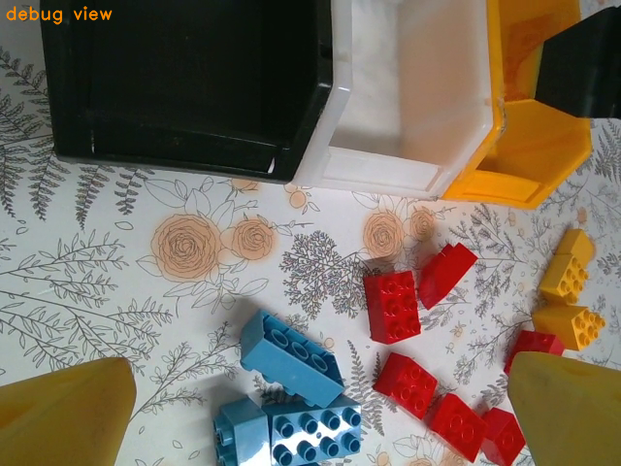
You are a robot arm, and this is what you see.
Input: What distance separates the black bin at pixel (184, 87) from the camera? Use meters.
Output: 0.227 m.
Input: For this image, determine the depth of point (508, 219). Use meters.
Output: 0.369 m.
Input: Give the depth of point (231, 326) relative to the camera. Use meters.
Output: 0.234 m.
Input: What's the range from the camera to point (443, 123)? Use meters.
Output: 0.269 m.
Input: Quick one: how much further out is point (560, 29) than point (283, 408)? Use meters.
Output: 0.080 m.
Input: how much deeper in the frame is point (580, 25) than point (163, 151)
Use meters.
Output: 0.033 m.
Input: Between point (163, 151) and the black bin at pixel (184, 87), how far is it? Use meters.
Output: 0.060 m.
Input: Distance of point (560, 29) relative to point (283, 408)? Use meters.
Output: 0.369 m.
